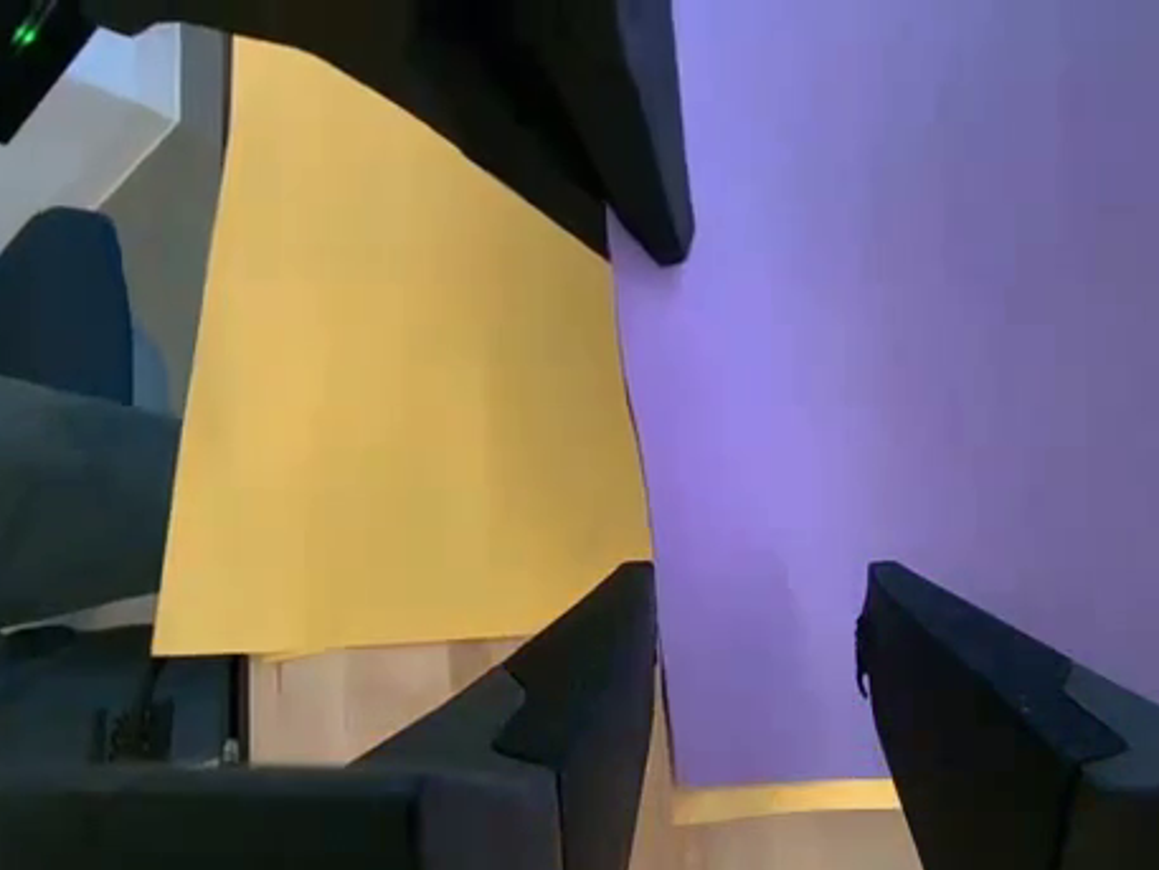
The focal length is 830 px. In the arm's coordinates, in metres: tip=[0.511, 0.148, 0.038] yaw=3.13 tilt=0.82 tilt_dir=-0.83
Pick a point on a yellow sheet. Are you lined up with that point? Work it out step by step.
Yellow sheet: at (412, 506)
Spot straight below the gripper: (901, 606)
Offset right in the picture ≈ -0.137 m
Offset up in the picture ≈ 0.029 m
Picture right, in the arm's axes = (cos(yaw), sin(yaw)) = (cos(3.13), sin(3.13)) = (-1.000, 0.012)
Picture up, in the arm's axes = (-sin(yaw), cos(yaw)) = (-0.012, -1.000)
Move = offset right × picture right + offset up × picture up = -0.137 × (-1.000, 0.012) + 0.029 × (-0.012, -1.000) = (0.137, -0.031) m
Goal = tip + move = (0.511, 0.148) + (0.137, -0.031) = (0.648, 0.117) m
Distance to move = √(0.137² + (-0.031)²) = 0.140 m
Lined up (within 0.02 m)? 0.140 ≥ 0.02, so no
